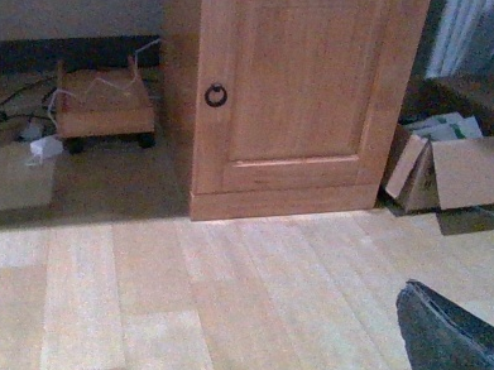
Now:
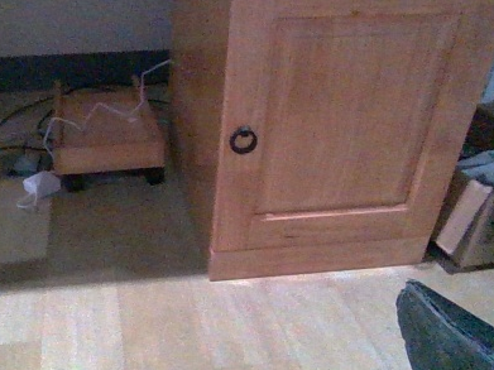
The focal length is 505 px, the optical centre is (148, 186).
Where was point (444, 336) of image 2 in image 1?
on the gripper
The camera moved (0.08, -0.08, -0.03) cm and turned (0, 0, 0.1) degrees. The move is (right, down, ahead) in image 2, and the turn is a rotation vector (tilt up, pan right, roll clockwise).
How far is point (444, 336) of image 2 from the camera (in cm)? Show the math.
Match in image 1: it moves with the camera, so can't triangulate
Estimated depth ≈ 8.5 cm
